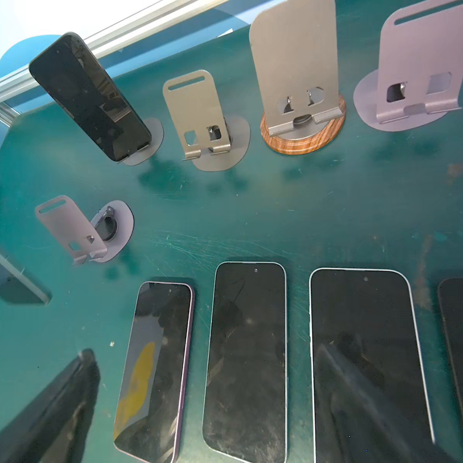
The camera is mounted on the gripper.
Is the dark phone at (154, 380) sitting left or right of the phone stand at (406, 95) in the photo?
left
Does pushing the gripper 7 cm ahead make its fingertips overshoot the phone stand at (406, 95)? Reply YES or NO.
NO
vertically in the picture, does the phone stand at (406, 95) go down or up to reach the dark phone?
down
